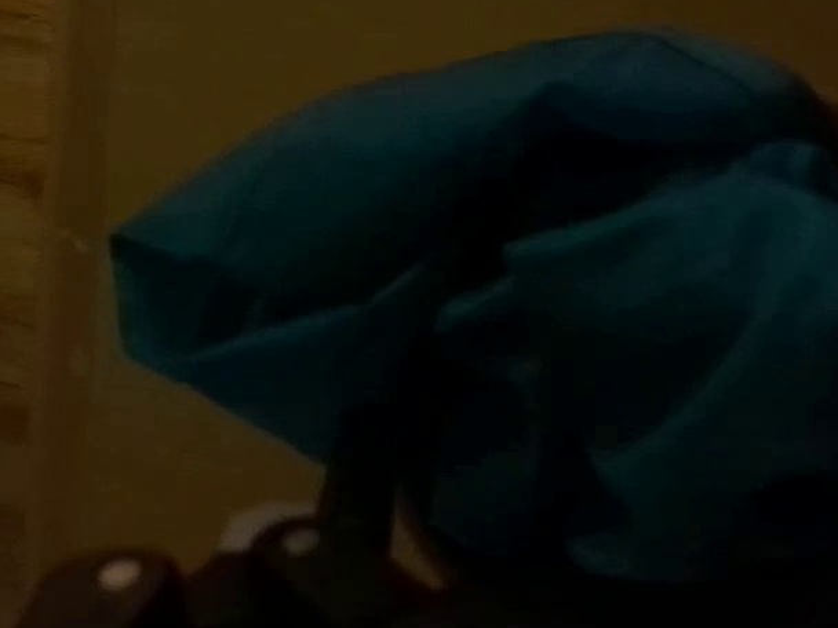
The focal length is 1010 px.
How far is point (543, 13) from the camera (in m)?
0.273
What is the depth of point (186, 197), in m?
0.172
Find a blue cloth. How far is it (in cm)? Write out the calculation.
Position in the image: (569, 211)
Edge pixels: (539, 44), (662, 581)
Size in the image = √((662 - 539)² + (581 - 44)²) = 551 px
True size ≈ 8.0 cm
Depth = focal length × true size / size in the image = 1010 × 8.0 / 551 = 14.7 cm
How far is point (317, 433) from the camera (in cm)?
16.0
